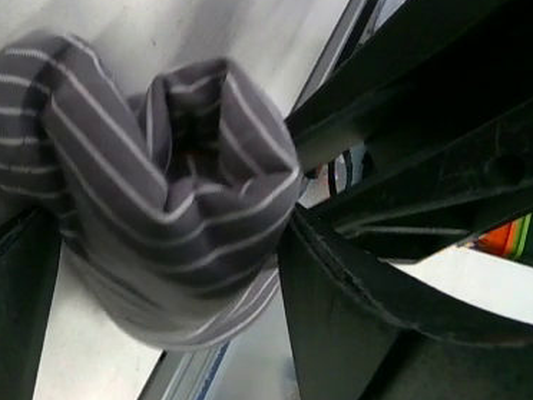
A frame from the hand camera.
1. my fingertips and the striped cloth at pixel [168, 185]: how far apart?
3.2 centimetres
